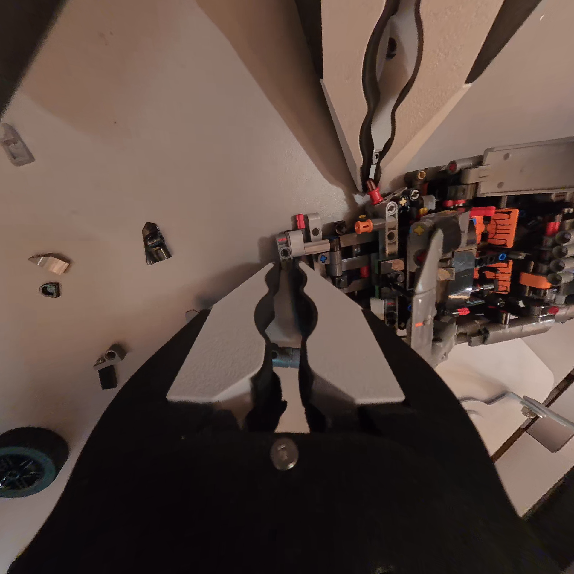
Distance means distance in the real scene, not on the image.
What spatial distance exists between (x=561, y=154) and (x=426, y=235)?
84mm

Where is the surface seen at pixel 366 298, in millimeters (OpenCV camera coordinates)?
(56, 8, 169)

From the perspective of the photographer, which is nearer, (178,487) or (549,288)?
(178,487)

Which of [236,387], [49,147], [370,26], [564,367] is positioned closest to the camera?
[236,387]

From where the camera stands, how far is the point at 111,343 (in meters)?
0.153

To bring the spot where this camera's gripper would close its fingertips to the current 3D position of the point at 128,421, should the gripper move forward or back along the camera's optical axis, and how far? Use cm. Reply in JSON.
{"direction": "back", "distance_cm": 9.4}

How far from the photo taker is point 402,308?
14.7cm

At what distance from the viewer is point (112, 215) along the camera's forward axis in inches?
5.24

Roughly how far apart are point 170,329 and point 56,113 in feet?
0.408

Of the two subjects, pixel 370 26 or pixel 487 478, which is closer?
pixel 487 478

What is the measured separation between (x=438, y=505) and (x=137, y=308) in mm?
164

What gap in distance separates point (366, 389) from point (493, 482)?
0.094 feet

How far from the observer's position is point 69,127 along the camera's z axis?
0.118 m

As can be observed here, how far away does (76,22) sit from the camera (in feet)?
0.356

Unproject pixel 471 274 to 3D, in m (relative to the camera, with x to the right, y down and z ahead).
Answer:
(0.111, -0.007, 0.145)

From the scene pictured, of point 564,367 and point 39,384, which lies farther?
point 564,367

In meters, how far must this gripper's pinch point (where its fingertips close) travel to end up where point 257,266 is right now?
0.022

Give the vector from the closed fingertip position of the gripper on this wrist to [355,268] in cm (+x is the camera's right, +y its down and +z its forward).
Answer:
(4.6, 0.2, 1.1)

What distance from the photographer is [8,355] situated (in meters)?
0.141

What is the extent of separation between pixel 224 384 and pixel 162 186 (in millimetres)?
119

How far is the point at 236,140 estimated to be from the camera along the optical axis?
136 millimetres

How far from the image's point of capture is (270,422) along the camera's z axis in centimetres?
19.8

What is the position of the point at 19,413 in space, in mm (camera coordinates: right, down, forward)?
(-169, 79, 152)

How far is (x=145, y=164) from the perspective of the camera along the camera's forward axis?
13.0cm

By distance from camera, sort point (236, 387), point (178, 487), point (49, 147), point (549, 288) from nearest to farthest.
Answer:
point (178, 487)
point (236, 387)
point (49, 147)
point (549, 288)

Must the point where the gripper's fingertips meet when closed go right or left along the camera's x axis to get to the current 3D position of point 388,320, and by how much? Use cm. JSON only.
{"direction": "right", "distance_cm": 6.4}

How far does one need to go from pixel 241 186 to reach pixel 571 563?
4.451 feet
